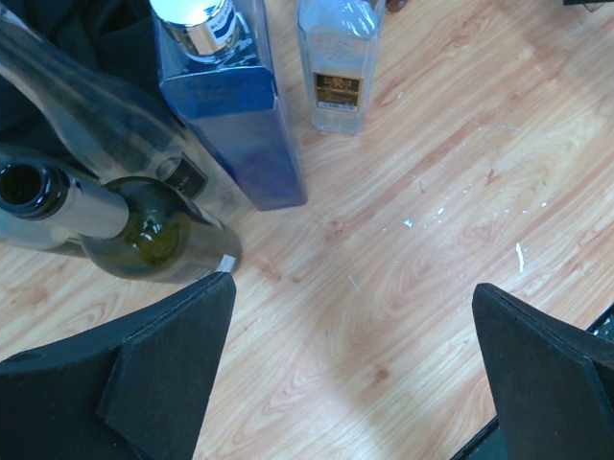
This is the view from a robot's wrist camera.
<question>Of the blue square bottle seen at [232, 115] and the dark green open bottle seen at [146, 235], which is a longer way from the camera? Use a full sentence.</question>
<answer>Of the blue square bottle seen at [232, 115] and the dark green open bottle seen at [146, 235], the one with the larger depth is the dark green open bottle.</answer>
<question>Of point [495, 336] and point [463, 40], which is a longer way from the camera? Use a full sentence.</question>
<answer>Of point [495, 336] and point [463, 40], the one with the larger depth is point [463, 40].</answer>
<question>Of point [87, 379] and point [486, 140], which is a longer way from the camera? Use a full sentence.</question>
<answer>Of point [87, 379] and point [486, 140], the one with the larger depth is point [486, 140].</answer>
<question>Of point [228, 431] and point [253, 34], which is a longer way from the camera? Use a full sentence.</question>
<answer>Of point [228, 431] and point [253, 34], the one with the larger depth is point [228, 431].</answer>
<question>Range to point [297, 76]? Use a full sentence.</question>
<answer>In camera coordinates, point [297, 76] has a depth of 0.515 m.</answer>
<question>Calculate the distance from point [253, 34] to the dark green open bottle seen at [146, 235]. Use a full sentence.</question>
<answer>The segment joining point [253, 34] and the dark green open bottle seen at [146, 235] has a length of 0.145 m.</answer>
